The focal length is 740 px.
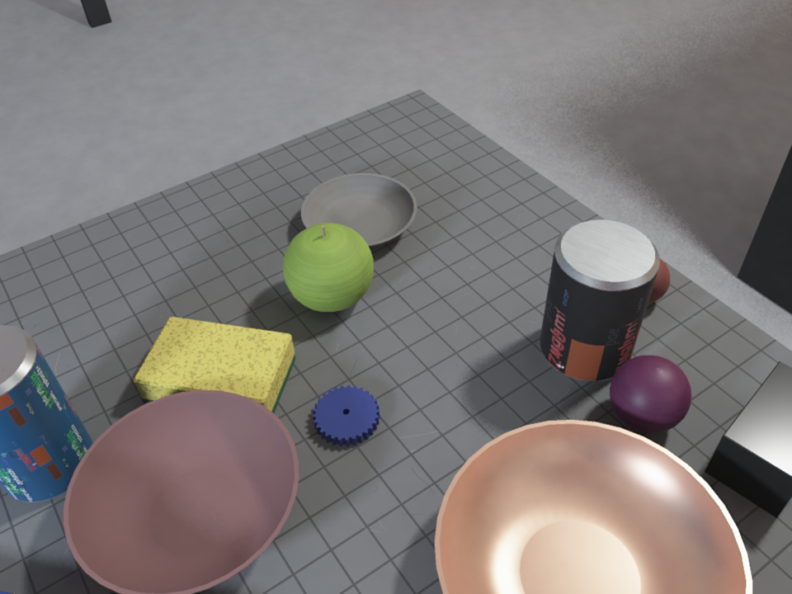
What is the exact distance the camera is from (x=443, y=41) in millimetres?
2559

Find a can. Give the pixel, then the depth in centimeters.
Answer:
(596,298), 51.8 centimeters

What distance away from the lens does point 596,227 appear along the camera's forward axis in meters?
0.550

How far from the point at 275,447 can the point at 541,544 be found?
19.2 centimetres

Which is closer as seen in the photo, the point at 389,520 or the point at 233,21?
the point at 389,520

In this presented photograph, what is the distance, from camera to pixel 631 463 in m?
0.507

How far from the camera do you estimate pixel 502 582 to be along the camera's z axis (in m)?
0.473

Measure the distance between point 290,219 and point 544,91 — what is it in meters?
1.759

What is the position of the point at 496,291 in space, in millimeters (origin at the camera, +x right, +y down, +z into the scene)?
(89, -5, 661)

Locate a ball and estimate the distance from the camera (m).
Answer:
(650, 393), 0.516 m

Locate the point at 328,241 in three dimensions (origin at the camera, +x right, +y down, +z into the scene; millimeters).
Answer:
(-55, -46, 608)

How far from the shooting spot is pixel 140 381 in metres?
0.565

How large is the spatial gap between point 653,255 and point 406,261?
0.239m

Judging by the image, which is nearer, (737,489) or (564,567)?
(564,567)

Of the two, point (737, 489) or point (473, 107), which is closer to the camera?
point (737, 489)

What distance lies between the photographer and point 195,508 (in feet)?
1.698

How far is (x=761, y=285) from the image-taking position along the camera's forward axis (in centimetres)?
166.4

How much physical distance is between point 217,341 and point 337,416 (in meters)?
0.116

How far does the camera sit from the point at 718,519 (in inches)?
18.27
